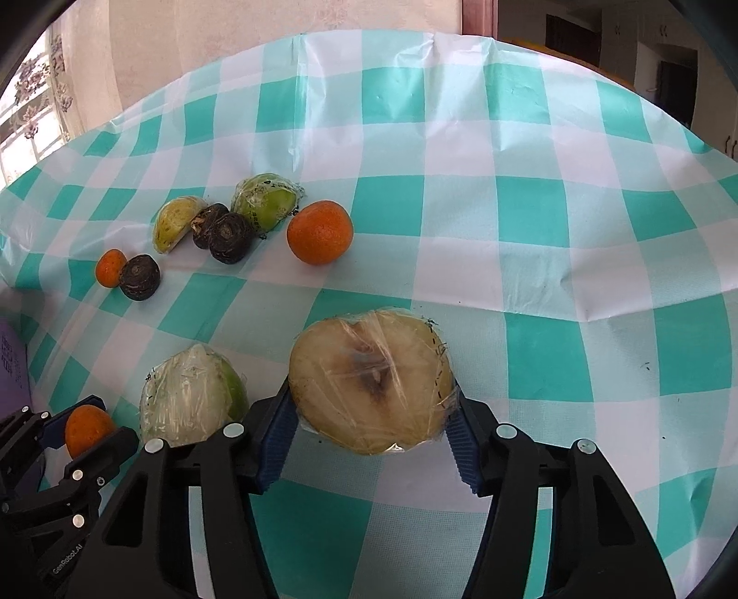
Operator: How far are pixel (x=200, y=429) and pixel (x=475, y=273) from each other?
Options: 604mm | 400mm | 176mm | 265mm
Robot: 176mm
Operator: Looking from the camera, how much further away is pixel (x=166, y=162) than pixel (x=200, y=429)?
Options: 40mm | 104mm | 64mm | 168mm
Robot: 168mm
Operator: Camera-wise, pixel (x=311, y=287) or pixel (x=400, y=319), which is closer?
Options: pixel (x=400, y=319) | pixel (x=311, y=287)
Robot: pixel (x=400, y=319)
